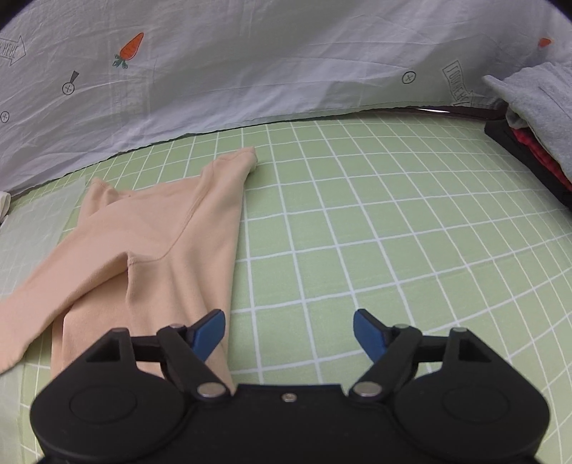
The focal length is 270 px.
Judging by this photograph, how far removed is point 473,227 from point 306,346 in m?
0.21

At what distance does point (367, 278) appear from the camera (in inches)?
8.01

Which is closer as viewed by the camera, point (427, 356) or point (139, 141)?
point (427, 356)

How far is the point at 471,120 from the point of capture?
420 mm

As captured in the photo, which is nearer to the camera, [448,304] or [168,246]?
[448,304]

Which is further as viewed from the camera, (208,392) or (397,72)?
(397,72)

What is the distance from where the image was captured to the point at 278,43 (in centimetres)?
31.0

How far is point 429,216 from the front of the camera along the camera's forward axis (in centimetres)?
24.4

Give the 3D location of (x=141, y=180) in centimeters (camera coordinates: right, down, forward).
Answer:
(-20.4, -9.1, 31.0)

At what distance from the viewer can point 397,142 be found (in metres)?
0.34

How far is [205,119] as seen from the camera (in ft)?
1.23

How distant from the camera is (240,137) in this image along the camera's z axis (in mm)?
359

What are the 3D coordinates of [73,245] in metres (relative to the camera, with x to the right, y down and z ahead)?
(-0.235, -0.003, 0.214)

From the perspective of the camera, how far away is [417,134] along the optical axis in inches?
14.16

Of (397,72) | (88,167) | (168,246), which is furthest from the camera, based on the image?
(88,167)

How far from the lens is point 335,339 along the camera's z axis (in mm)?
174

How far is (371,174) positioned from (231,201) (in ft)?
0.53

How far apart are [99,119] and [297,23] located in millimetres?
370

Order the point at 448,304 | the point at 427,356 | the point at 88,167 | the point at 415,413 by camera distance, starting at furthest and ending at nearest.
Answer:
the point at 88,167 > the point at 448,304 > the point at 427,356 > the point at 415,413

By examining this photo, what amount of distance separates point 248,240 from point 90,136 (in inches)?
16.16

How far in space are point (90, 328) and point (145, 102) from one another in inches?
14.77

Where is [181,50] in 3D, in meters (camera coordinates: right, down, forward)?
(-0.167, -0.299, 0.293)

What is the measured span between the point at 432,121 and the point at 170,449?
0.53 metres
